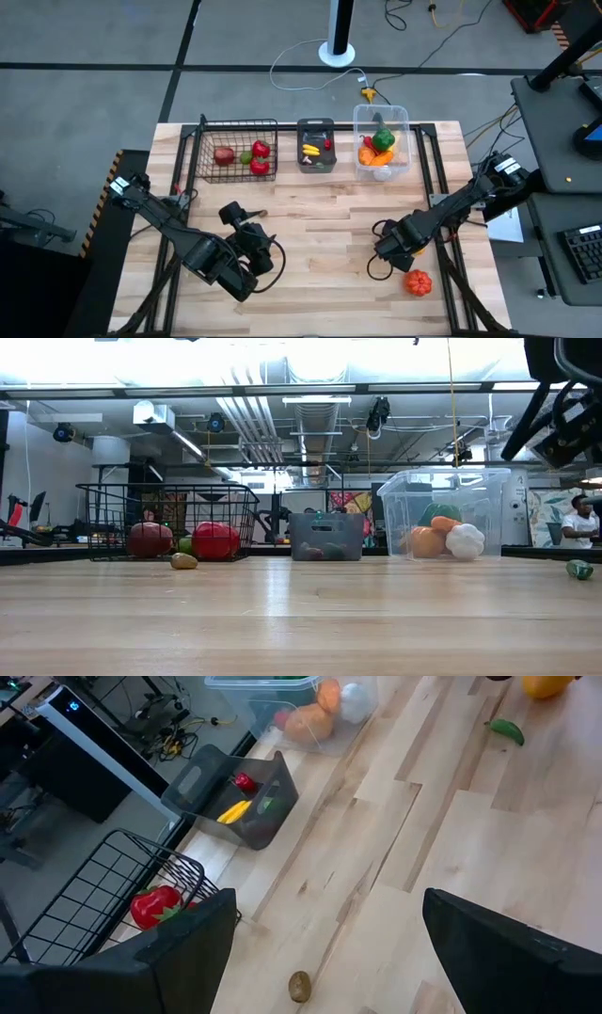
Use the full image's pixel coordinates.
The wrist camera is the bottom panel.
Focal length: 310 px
the small brown fruit at <300, 986> fingertip range ... 24.9 centimeters
